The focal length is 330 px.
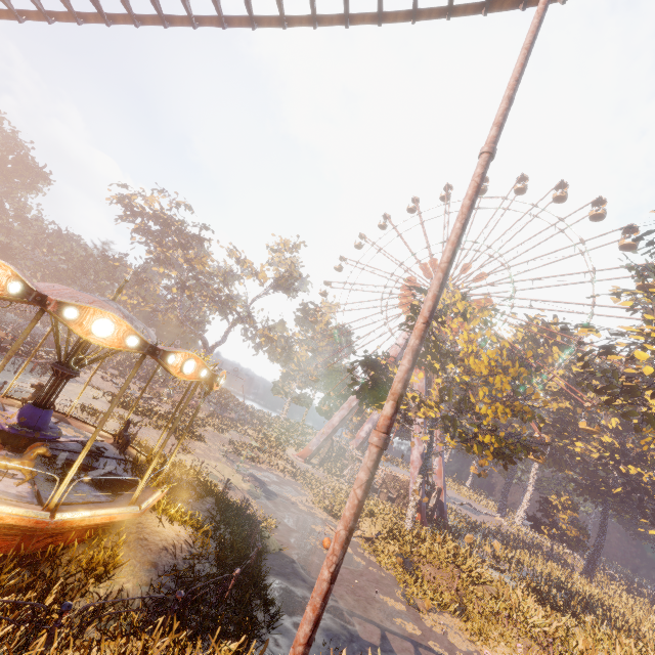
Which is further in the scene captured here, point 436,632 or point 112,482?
point 436,632

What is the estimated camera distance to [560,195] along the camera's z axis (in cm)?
4275

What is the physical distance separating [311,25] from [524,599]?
2649cm

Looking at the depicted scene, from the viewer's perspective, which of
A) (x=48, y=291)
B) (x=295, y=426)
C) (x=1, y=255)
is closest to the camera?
(x=48, y=291)

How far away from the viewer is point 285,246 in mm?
67500

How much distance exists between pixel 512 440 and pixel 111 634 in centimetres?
2277

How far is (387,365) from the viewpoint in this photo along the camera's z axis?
26234 mm

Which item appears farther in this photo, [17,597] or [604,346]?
[604,346]

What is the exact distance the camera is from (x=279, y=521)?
56.6 ft

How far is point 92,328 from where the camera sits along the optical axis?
6.28 m

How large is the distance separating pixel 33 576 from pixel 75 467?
5.94 feet

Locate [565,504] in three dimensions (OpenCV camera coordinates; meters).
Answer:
(30.18, 22.39, 41.53)

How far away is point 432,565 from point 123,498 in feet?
58.0

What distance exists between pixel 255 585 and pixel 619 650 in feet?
59.2

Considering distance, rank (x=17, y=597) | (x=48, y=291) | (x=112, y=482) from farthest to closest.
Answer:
(x=112, y=482) > (x=48, y=291) > (x=17, y=597)

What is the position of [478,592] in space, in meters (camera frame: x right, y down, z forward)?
(8.38, 14.68, 18.17)

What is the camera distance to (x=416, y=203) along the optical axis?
182ft

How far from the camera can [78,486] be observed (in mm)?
7863

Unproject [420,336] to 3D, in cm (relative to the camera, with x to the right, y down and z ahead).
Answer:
(102, 10, 362)

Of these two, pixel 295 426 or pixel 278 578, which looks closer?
pixel 278 578

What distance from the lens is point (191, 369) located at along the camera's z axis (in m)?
7.97

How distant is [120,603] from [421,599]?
46.5 ft

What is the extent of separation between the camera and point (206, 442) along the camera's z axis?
2498cm
